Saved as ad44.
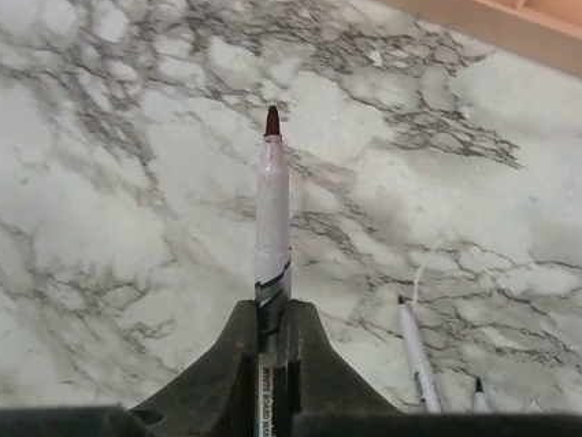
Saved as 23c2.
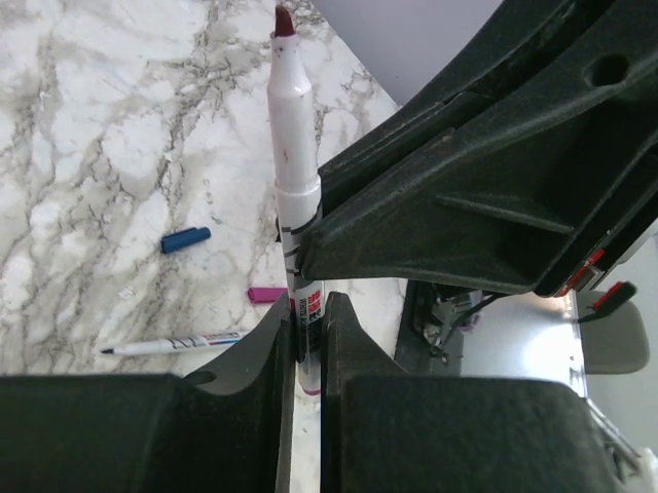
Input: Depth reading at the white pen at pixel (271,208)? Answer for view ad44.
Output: 13.9 cm
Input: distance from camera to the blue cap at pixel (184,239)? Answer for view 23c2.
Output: 31.1 cm
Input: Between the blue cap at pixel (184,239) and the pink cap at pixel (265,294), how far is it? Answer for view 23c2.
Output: 8.3 cm
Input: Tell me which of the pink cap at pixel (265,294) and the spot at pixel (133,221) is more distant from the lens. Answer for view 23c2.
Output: the pink cap at pixel (265,294)
